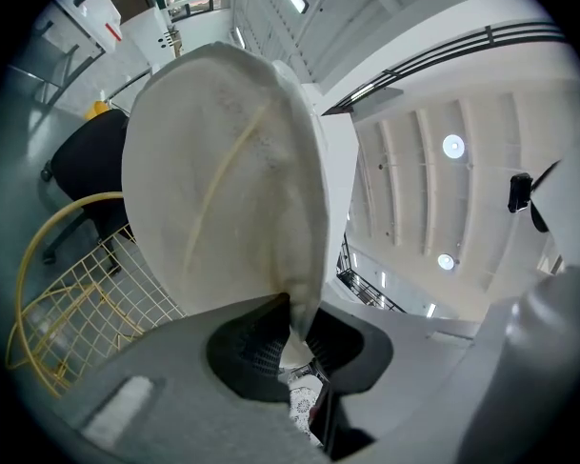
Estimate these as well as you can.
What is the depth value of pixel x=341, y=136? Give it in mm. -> 2774 mm
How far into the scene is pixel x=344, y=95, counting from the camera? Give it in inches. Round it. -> 65 in
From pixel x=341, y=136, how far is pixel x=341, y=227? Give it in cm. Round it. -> 212 cm
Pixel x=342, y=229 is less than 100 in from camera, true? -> no
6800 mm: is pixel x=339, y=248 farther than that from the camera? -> no
